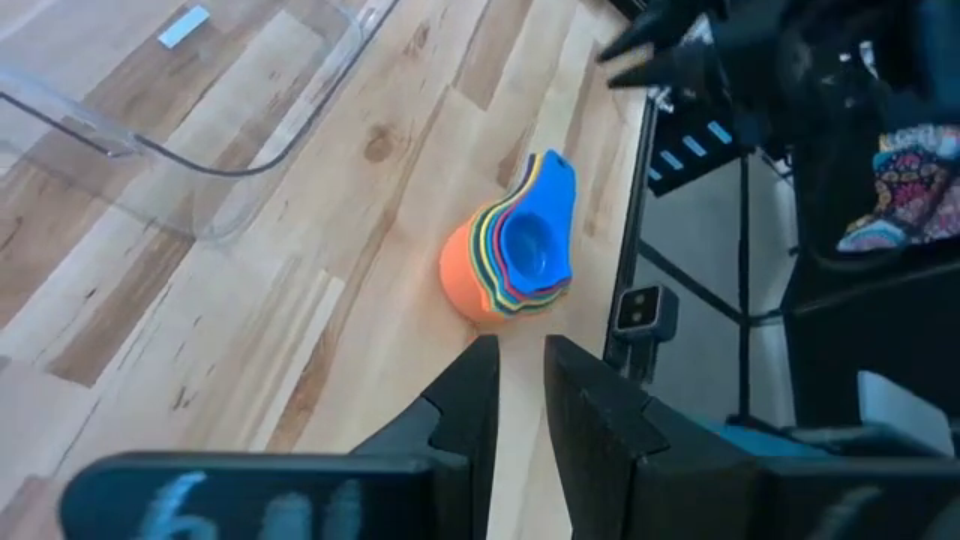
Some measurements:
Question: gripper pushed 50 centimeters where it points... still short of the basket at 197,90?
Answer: no

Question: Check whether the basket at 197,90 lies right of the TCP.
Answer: no

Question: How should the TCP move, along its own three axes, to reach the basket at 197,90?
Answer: 19.3 centimeters left, then 6.1 centimeters up, then 23.0 centimeters forward

